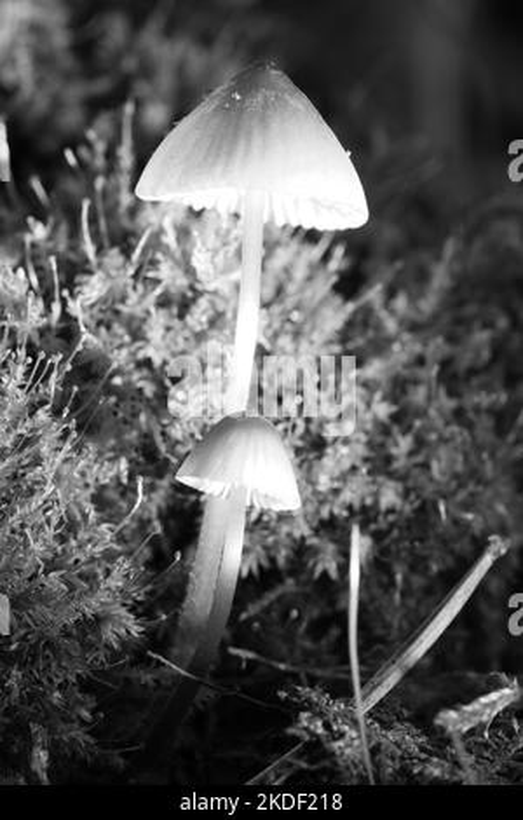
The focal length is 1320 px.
Query: How wide should I open the fingers to get around the short mushroom @ (229,491)?
Result: 1.2cm.
Query: How wide should I open the fingers to get around the twig @ (415,644)?
Result: 0.2cm.
Query: How wide should I open the fingers to get around the tall mushroom @ (262,185)?
Result: 2.2cm.
Query: Straight-line distance, the tall mushroom @ (262,185) to the short mushroom @ (229,491)?
Result: 3.0cm.
Query: how far away is the tall mushroom @ (262,185) from the camera in this shot
A: 7.6cm
B: 12.4cm
Result: B
